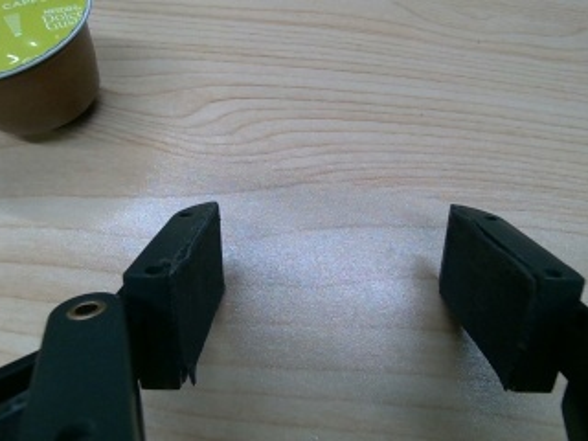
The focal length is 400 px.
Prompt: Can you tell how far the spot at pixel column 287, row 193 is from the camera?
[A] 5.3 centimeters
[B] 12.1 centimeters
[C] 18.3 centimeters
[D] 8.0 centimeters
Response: B

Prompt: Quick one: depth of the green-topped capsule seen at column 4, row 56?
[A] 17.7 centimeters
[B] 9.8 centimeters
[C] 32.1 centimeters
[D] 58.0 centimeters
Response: B

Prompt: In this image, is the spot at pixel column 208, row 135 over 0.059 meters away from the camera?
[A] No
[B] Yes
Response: B

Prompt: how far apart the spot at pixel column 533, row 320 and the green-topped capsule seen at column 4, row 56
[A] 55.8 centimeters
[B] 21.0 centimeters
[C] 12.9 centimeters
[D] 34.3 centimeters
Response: C

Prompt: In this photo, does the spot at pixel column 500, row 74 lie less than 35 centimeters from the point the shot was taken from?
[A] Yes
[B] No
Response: A

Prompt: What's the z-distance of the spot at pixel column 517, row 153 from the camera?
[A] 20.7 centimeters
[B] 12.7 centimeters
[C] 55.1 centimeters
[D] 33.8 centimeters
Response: B

